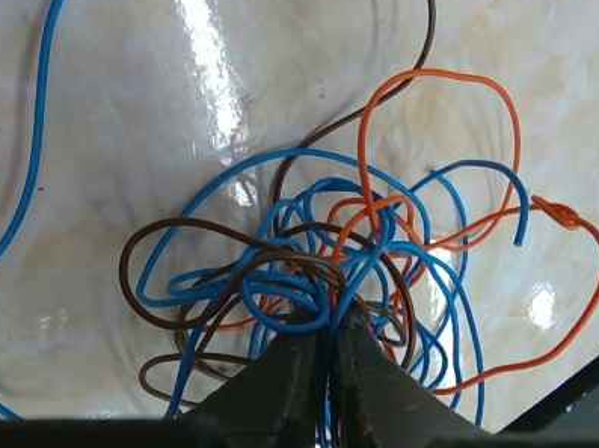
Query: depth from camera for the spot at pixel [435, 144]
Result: 198 millimetres
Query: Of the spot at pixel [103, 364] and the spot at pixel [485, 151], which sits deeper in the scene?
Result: the spot at pixel [485, 151]
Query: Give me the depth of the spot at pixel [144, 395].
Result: 169 millimetres
